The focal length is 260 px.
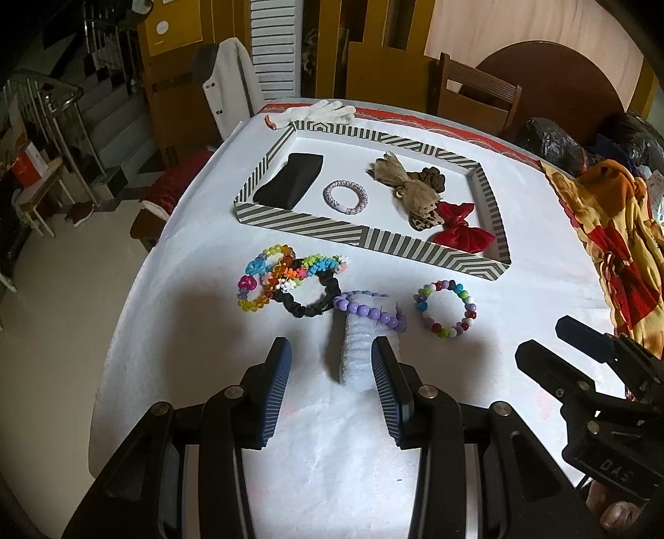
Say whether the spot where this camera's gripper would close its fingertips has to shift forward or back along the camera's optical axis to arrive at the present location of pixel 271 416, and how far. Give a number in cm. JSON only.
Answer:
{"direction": "back", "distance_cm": 5.3}

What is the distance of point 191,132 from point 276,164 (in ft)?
2.691

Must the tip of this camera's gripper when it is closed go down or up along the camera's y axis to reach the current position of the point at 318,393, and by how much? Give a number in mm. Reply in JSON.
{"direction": "down", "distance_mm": 63}

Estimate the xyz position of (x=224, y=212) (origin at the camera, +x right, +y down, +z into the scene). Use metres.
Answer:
(-0.140, -0.086, 0.301)

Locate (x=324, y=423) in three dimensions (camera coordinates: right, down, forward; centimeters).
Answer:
(-0.7, 12.2, 18.9)

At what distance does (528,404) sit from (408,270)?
0.708ft

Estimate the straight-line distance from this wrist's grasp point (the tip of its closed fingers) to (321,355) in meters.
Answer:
0.096

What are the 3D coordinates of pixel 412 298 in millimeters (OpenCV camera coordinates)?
(83, 21, 256)

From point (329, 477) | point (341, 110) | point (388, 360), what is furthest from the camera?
point (341, 110)

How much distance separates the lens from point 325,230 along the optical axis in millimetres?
270

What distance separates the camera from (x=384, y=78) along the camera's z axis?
758mm

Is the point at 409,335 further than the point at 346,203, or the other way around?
the point at 346,203

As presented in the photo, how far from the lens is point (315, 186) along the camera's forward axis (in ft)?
1.091

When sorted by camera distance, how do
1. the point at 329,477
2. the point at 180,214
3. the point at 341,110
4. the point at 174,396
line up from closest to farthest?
the point at 329,477 → the point at 174,396 → the point at 180,214 → the point at 341,110

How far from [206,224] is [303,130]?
24.0cm

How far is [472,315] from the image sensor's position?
0.801 ft

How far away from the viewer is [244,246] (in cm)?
27.5

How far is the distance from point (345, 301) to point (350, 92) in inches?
38.95

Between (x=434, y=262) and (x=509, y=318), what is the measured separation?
119 millimetres

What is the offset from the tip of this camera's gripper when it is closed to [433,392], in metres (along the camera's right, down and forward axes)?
(0.034, 0.004, -0.055)

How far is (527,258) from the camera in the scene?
1.001 ft

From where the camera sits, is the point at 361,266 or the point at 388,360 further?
the point at 361,266

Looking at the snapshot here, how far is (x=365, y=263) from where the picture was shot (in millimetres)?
275

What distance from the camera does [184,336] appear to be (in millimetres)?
217

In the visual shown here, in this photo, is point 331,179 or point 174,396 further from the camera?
point 331,179

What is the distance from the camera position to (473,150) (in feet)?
1.511

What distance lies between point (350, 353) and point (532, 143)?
40.75 inches
